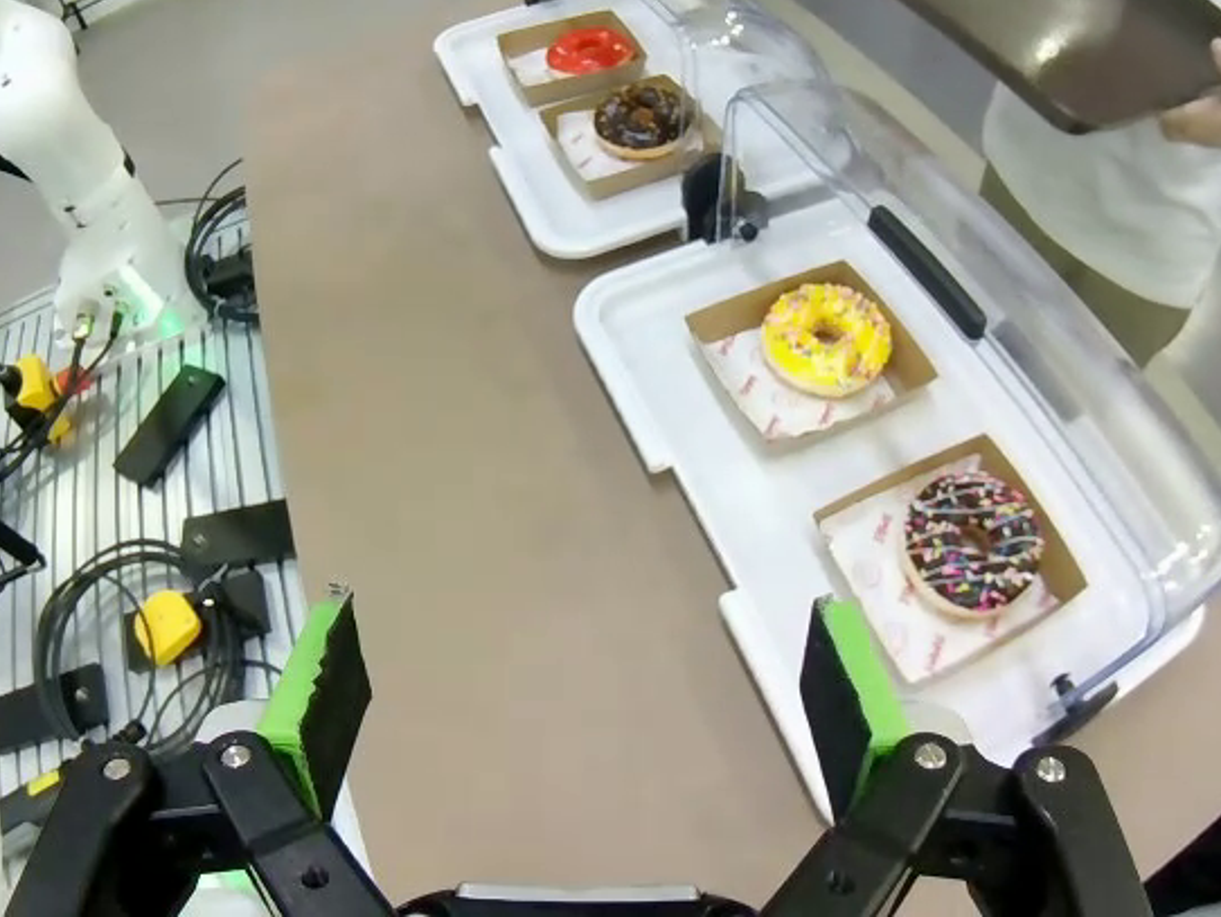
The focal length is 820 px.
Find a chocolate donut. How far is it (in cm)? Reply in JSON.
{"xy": [643, 118], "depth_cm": 75.5}
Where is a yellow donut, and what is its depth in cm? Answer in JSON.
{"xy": [823, 336], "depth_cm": 57.6}
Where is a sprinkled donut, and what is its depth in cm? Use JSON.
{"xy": [974, 532], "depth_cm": 45.1}
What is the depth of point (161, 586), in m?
0.72
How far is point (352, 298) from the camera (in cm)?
71.0
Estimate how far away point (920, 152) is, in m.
0.46
